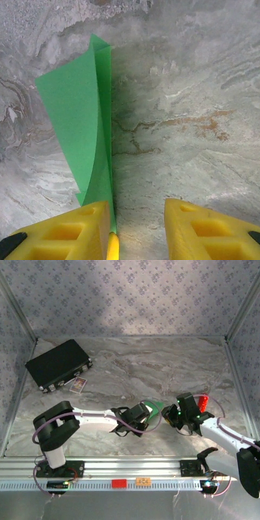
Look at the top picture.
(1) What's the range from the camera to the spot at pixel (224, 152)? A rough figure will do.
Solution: 10 cm
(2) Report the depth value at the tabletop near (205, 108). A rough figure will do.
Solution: 10 cm
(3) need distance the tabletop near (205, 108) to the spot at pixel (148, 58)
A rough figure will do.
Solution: 4 cm
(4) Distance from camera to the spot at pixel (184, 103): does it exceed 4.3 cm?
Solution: Yes
